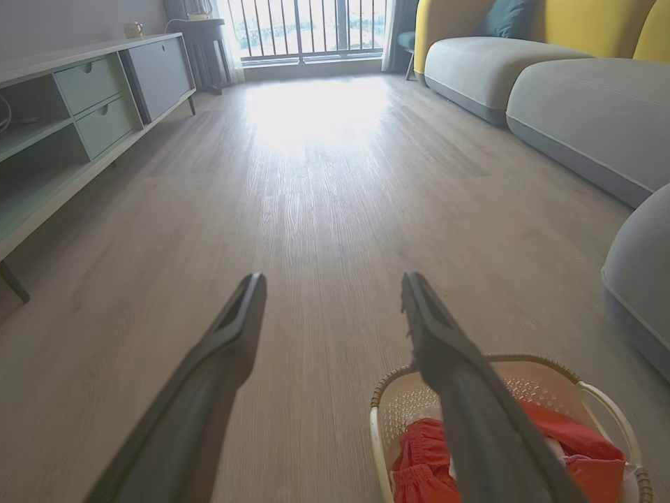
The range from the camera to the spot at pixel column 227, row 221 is 1.19 m.
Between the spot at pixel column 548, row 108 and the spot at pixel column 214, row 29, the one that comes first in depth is the spot at pixel column 548, row 108.
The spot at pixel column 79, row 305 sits 0.91 m from the camera.
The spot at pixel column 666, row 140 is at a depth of 0.86 m.
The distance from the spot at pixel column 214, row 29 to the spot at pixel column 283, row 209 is 2.47 m.
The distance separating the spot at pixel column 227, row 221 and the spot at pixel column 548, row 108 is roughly 1.32 m.
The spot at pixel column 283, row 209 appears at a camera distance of 1.24 m.
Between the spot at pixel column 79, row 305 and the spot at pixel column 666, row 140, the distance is 1.63 m.
